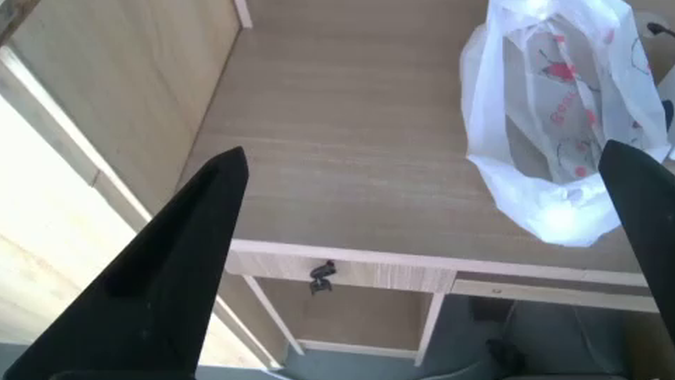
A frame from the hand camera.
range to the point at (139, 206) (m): 0.461
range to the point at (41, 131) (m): 0.346
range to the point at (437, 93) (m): 0.579
